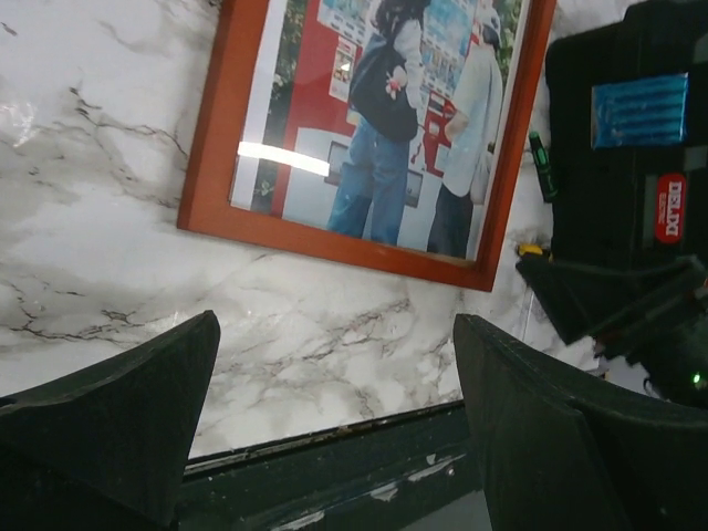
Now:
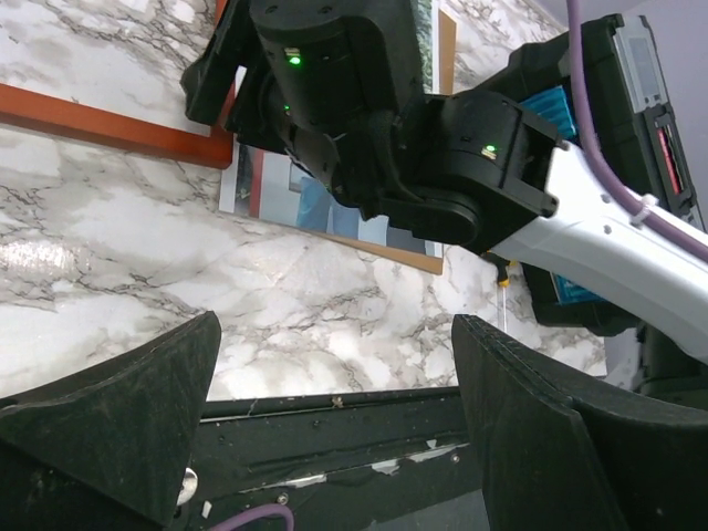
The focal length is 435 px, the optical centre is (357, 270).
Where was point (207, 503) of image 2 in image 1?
out of view
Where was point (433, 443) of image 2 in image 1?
[432, 458]
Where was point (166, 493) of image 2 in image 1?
on the gripper
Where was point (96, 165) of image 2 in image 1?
[50, 147]
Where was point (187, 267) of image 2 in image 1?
[183, 294]
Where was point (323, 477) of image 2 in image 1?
[320, 514]
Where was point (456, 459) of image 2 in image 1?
[451, 473]
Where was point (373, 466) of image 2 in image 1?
[371, 493]
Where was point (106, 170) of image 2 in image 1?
[67, 156]
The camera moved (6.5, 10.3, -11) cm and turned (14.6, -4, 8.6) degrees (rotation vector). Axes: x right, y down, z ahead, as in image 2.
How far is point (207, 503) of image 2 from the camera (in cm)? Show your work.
In image 1: out of view, so can't triangulate
Estimated depth ≈ 35.8 cm
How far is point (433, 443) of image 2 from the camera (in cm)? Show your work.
In image 1: (432, 458)
Lens distortion: small
With the camera's turn undone = (432, 458) rotated by (-14.6, 4, -8.6) degrees = (520, 595)
Disparity in y = 595 − 443 = 152 px
Pixels from centre = 595 − 270 = 325 px
Depth = (focal length × move down − pixels from centre × move ahead) ÷ disparity = (435 × 10.3 − 325 × (-11)) ÷ 152 = (4480.5 − (-3575)) ÷ 152 = 8055.5 ÷ 152 = 53.0 cm
